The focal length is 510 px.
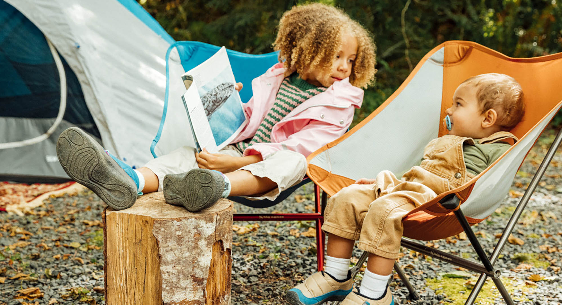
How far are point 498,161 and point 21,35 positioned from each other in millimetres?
3115

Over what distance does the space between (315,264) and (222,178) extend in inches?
42.8

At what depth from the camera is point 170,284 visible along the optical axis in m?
1.42

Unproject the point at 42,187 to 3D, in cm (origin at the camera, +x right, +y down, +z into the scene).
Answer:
(-173, 26, 367)

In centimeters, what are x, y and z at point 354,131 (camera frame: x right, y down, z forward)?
(29, -8, 199)

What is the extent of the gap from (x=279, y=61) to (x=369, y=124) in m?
0.57

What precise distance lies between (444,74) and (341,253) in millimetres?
964

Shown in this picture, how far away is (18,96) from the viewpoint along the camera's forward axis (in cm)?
355

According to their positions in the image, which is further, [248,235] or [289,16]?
[248,235]

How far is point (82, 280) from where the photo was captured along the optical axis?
7.23 feet

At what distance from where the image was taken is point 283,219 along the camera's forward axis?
1992 millimetres

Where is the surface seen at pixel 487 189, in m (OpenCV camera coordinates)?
(0.59, 0.10, 1.43)

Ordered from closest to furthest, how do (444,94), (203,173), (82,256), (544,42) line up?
(203,173) → (444,94) → (82,256) → (544,42)

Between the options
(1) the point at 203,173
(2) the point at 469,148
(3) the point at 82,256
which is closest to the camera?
(1) the point at 203,173

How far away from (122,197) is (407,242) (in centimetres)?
90

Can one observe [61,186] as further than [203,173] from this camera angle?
Yes

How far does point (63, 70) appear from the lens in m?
3.41

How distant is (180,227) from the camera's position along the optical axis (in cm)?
140

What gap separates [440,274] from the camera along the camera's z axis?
233 centimetres

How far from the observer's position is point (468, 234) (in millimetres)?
1368

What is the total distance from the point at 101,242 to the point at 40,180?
41.8 inches

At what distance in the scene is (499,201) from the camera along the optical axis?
153 cm

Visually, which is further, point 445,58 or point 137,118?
point 137,118
